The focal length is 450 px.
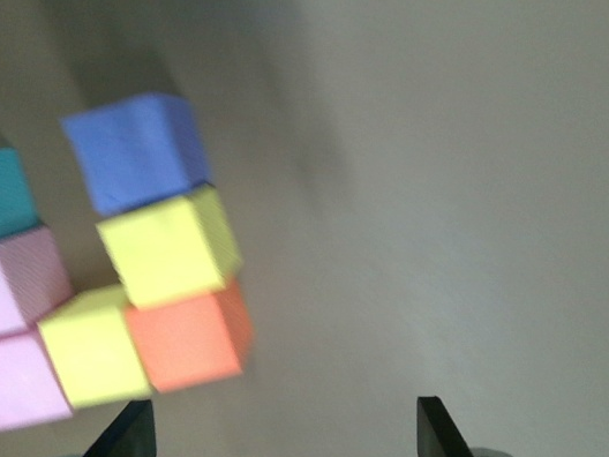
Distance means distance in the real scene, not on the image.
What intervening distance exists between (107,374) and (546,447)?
36.0 cm

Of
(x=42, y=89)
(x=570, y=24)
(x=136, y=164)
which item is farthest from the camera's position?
(x=42, y=89)

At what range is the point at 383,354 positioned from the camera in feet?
1.177

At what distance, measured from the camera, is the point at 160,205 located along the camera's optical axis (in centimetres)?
28.7

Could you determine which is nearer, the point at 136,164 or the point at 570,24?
the point at 136,164

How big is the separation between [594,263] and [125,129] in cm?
34.7

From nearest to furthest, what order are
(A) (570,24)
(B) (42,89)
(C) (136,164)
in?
(C) (136,164) → (A) (570,24) → (B) (42,89)

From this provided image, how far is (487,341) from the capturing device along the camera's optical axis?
352mm

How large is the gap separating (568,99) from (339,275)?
0.207 m

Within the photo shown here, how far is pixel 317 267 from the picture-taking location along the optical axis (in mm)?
346

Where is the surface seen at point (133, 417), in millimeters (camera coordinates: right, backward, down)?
(-52, -133, 57)

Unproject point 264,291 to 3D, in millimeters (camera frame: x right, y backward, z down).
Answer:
(-31, -353, 50)

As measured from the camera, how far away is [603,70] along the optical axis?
0.305 m

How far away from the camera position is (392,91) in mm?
316

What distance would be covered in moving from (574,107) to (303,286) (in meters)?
0.236

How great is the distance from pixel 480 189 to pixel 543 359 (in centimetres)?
15.2

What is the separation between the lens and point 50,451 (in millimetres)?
397

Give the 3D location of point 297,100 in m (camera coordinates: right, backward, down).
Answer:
(-0.005, -0.321, -0.091)

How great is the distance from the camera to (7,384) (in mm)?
317

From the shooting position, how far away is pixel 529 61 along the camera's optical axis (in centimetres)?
30.7

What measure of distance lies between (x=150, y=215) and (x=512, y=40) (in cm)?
27.0

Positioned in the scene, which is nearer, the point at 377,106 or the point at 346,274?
the point at 377,106
